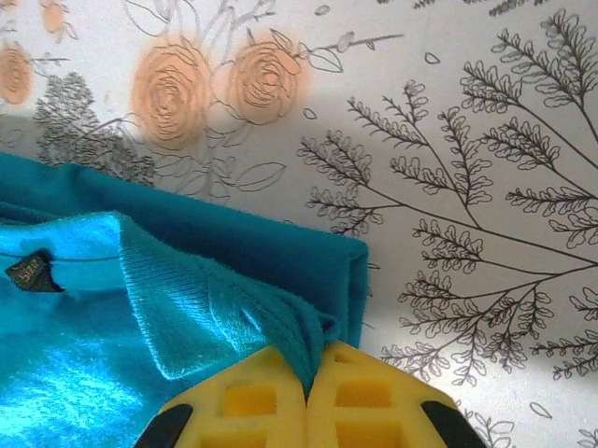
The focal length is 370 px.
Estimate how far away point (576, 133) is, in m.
0.085
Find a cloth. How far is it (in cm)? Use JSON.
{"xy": [179, 285], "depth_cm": 8.5}
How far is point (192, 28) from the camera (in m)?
0.128
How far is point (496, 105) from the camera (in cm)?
9.1
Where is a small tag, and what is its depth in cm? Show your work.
Position in the image: (30, 274)
Edges: (25, 258), (39, 292)
Apparent size = sqrt((39 - 25)^2 + (292 - 258)^2) = 37 px
Physical size ≈ 1.2 cm
Depth = focal length * physical size / apparent size = 370 * 1.2 / 37 = 12.0 cm
